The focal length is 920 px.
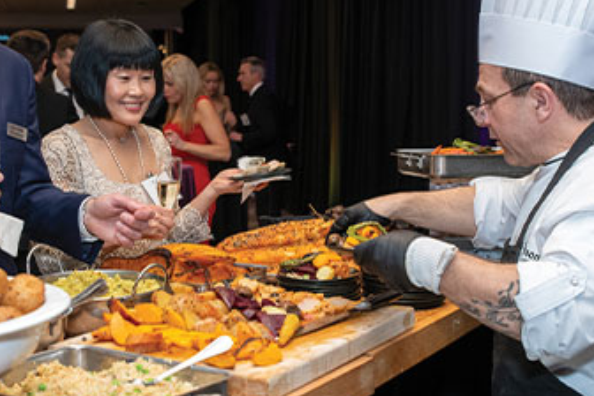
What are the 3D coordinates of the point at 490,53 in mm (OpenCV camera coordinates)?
(432, -322, 2069)

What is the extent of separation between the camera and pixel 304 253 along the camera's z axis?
2.64 meters

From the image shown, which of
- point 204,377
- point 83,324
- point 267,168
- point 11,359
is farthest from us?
point 267,168

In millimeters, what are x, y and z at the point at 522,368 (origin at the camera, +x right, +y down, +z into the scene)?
(459, 348, 1906)

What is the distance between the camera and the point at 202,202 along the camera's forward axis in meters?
3.29

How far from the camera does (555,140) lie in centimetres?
199

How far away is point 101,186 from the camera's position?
3186 millimetres

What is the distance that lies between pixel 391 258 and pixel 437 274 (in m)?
0.13

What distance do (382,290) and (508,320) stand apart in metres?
0.69

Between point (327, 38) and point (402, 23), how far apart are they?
2.36 metres

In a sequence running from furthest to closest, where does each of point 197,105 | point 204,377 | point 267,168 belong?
point 197,105 > point 267,168 > point 204,377

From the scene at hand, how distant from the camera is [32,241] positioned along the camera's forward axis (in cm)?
272

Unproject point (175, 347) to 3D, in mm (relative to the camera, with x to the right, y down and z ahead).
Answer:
(-228, 281, 1722)

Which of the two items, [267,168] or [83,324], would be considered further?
[267,168]

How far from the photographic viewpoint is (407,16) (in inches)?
288

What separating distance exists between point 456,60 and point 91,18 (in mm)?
14110

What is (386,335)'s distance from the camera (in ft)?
7.01

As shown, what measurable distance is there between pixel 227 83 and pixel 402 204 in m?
12.5

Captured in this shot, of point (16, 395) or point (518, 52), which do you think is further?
point (518, 52)

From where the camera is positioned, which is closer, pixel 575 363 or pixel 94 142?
pixel 575 363

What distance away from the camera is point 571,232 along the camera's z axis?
169 cm

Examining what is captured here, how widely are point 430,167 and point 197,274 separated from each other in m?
1.16

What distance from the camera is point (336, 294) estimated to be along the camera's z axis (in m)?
2.29
